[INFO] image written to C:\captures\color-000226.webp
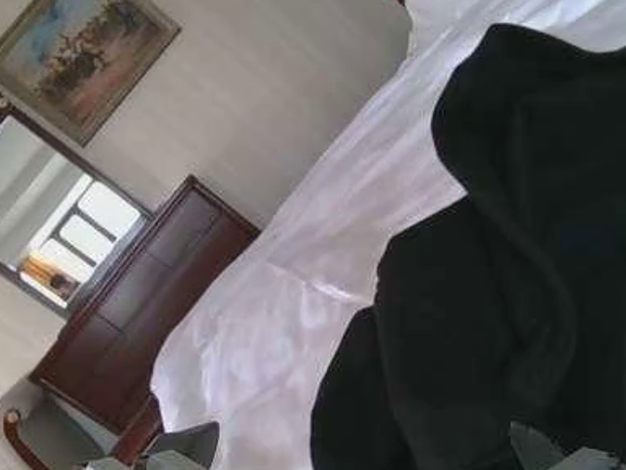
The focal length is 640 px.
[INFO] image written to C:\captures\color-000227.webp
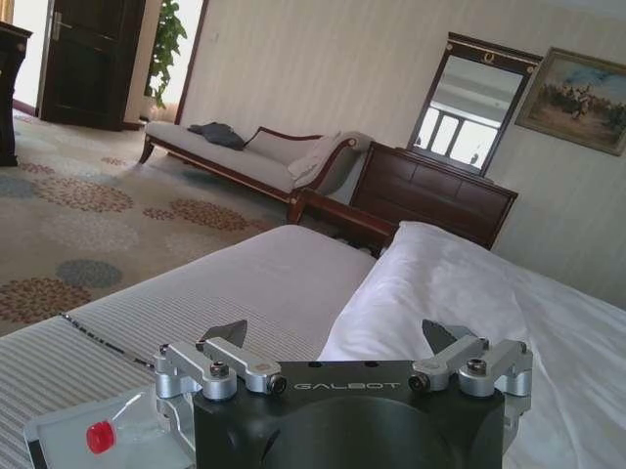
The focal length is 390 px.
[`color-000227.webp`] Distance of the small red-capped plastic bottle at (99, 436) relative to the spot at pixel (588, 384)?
0.78m
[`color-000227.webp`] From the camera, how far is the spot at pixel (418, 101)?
3.28m
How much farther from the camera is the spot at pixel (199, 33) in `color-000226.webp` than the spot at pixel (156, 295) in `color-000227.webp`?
2.59m
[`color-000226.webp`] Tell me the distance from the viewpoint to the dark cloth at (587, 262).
0.25m
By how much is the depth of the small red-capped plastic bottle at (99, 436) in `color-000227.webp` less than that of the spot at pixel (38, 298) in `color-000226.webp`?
2.72m
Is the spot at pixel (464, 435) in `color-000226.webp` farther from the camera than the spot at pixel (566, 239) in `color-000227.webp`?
No
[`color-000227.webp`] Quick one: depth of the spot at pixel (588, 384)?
0.69m
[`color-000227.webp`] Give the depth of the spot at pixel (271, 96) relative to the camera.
3.65m
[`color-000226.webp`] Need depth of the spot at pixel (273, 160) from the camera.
3.50m
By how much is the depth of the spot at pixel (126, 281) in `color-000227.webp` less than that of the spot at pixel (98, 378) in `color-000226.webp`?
1.18m
